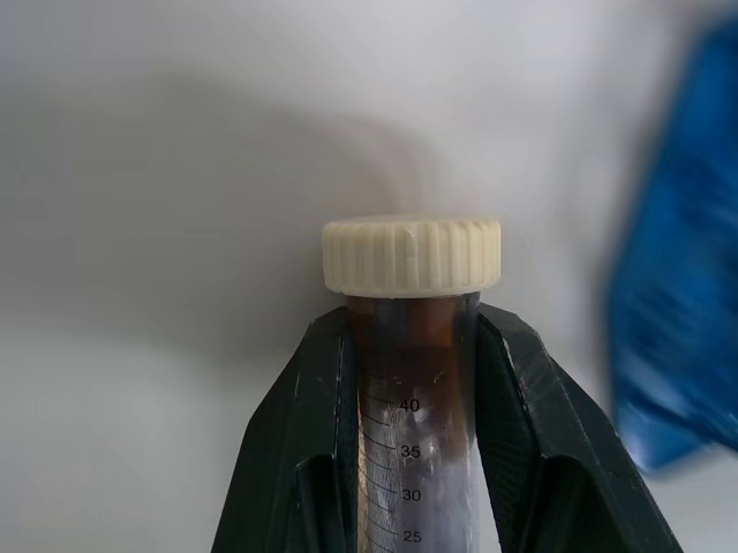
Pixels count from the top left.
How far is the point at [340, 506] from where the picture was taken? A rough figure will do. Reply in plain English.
From the lens, the point at [340, 506] is about 6 cm away.
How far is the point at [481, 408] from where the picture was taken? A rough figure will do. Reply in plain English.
From the lens, the point at [481, 408] is about 9 cm away.
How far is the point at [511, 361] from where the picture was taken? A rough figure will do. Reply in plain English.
From the lens, the point at [511, 361] is about 7 cm away.
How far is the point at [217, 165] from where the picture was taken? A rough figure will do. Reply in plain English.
From the lens, the point at [217, 165] is about 9 cm away.
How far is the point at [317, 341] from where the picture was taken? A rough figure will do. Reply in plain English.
From the lens, the point at [317, 341] is about 8 cm away.
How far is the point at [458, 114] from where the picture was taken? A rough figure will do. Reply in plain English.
From the lens, the point at [458, 114] is about 10 cm away.
